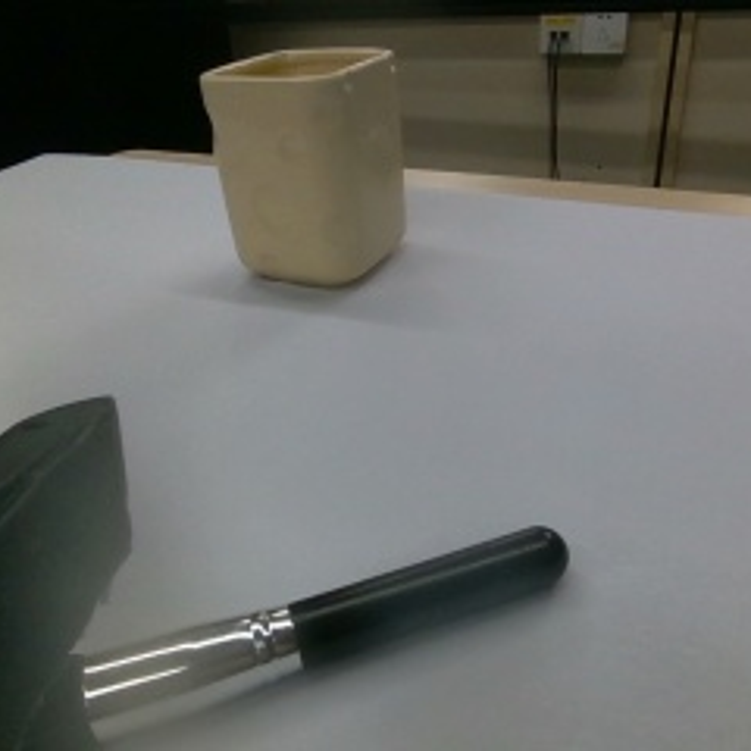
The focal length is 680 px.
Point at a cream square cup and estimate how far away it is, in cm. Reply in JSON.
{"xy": [298, 101], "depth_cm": 31.2}
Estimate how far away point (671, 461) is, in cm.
23.7
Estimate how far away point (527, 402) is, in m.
0.27
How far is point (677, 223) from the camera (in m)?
0.41
